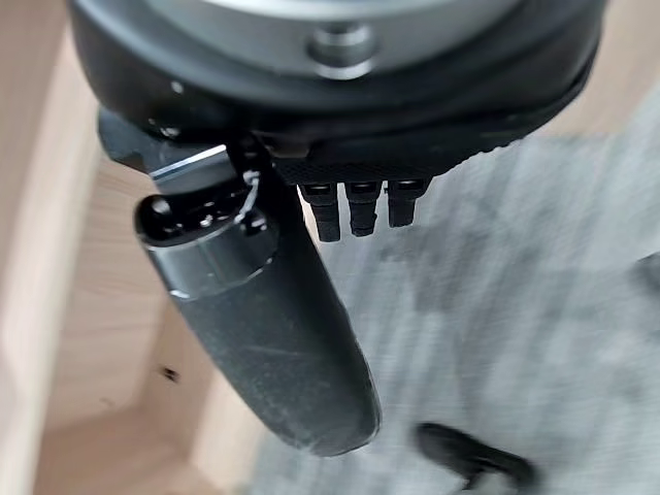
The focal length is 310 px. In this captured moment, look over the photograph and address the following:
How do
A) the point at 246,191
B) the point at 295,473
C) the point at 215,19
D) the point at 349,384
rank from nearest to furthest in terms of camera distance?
the point at 215,19 < the point at 246,191 < the point at 349,384 < the point at 295,473

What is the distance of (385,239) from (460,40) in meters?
0.58

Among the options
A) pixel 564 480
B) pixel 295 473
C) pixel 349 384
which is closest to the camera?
pixel 349 384

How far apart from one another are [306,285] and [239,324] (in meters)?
0.02

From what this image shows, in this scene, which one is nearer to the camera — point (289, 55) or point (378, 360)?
point (289, 55)

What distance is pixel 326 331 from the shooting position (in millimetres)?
86

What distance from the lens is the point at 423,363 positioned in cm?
57.8

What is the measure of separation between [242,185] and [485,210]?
56.4cm

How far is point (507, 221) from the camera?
0.53 metres

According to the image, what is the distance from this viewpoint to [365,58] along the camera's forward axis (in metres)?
0.05

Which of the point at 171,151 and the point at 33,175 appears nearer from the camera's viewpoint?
the point at 171,151

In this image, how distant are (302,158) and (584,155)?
1.964 feet

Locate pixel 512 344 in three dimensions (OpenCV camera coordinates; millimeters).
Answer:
(303, 145, 519)

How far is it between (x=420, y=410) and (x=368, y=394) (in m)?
0.55

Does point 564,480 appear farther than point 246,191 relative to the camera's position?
Yes

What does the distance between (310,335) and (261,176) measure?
0.138 feet

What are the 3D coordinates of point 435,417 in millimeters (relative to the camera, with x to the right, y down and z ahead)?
(192, 288, 565)

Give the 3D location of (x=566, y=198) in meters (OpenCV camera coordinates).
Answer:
(0.375, -0.093, 0.494)

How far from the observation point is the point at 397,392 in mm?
595

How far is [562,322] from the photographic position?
489 millimetres

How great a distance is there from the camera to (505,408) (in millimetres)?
518

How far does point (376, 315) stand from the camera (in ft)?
2.03

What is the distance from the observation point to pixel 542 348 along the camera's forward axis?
500 mm
